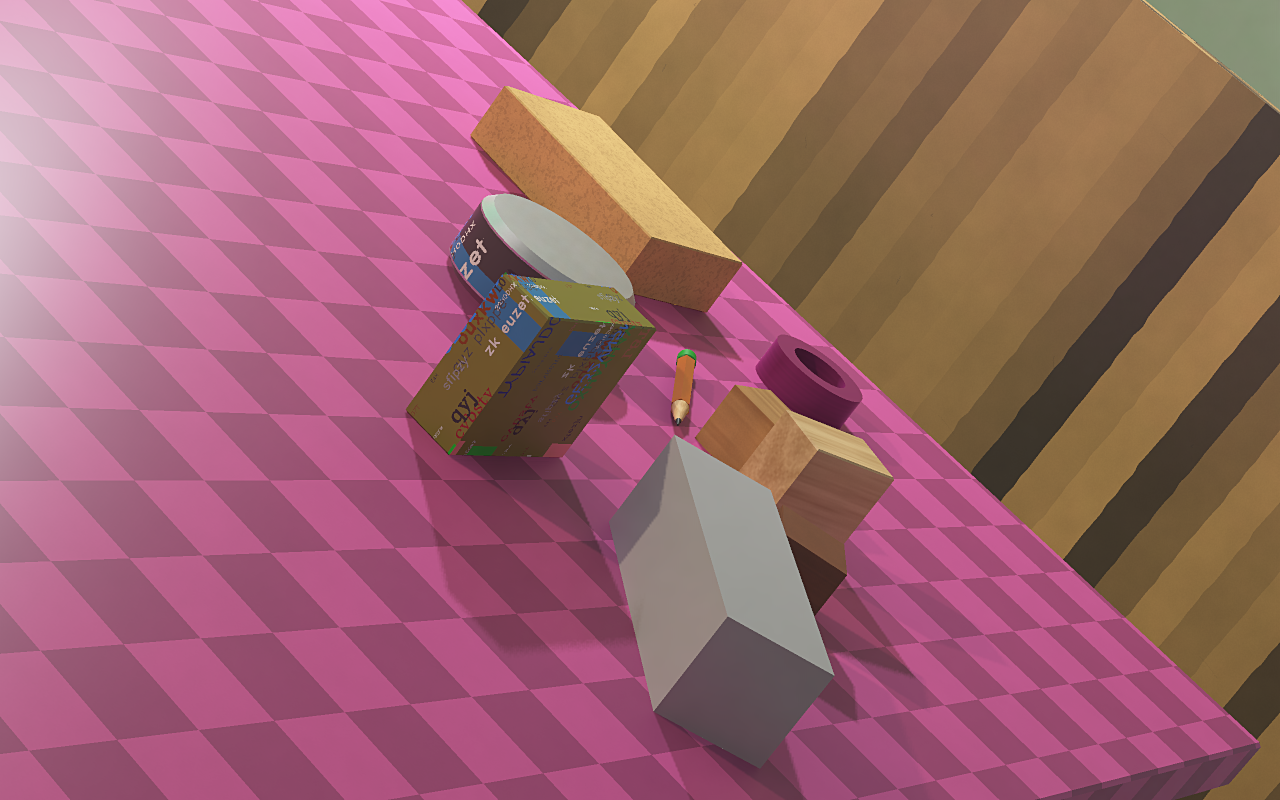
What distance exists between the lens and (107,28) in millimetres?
1324

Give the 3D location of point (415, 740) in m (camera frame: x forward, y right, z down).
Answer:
(0.941, -0.072, 0.109)

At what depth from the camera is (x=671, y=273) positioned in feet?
4.886

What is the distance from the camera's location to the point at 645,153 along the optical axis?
78.50 inches

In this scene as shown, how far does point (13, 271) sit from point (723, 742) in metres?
0.308

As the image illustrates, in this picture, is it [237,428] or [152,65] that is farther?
[152,65]

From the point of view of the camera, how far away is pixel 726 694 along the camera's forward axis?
1.075m

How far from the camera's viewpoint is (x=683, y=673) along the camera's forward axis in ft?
3.506

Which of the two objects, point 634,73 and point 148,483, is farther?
point 634,73

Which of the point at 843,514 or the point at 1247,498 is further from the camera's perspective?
the point at 1247,498

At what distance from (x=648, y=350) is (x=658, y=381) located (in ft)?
0.110

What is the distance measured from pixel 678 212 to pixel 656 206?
0.020 metres

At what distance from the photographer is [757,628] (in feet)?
3.505

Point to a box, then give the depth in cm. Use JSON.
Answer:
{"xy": [530, 368], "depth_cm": 115.3}

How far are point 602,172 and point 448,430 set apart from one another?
372mm

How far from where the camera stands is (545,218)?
1.368m

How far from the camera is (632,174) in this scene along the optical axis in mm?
1533

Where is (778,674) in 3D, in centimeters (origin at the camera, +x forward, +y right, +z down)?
(107.4, 5.0, 10.0)
